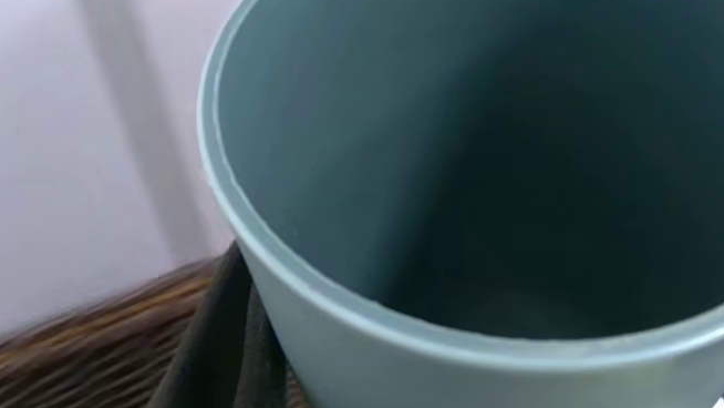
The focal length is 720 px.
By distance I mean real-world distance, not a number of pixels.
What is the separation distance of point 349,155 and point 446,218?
3.3 cm

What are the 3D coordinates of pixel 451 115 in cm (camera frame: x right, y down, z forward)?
(1.6, -1.6, 13.0)

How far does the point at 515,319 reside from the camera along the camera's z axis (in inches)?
6.02

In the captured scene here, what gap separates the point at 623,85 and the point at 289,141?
5.4cm

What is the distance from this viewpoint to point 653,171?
0.117 meters

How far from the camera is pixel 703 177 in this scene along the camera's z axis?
10.6cm

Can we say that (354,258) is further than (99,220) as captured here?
No

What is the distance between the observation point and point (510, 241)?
0.148 meters

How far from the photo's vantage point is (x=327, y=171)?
0.396 ft

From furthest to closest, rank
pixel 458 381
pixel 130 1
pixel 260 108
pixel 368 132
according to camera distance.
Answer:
pixel 130 1 → pixel 368 132 → pixel 260 108 → pixel 458 381

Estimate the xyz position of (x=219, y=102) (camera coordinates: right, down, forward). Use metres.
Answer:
(-0.015, -0.011, 0.081)

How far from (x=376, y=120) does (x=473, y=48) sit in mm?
20

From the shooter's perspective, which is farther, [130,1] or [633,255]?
[130,1]

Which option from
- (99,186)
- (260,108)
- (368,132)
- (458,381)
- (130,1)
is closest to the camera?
(458,381)

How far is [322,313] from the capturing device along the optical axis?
6.9 centimetres

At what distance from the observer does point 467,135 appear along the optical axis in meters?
0.133

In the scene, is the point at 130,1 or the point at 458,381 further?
the point at 130,1

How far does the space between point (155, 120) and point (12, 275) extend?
6.9cm

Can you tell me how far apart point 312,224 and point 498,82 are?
0.040m

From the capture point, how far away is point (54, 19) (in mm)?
190

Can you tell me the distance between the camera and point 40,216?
0.226 m

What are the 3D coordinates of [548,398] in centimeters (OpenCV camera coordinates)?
(1.7, 1.8, 6.4)

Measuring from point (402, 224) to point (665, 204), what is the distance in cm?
5.2
